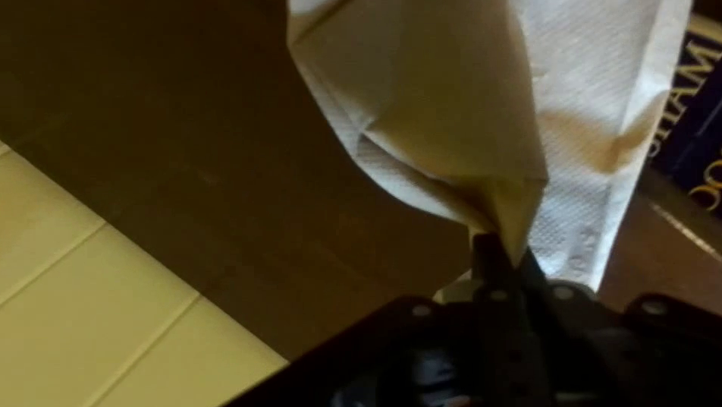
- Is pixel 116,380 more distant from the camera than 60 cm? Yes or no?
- no
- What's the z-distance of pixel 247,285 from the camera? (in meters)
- Close to 0.341 m.
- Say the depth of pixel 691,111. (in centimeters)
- Depth: 22.8 cm.
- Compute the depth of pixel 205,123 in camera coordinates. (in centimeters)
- 26.3 cm or so.
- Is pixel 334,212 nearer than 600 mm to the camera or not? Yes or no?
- yes
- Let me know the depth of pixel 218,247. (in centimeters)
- Somewhere near 32.9 cm.
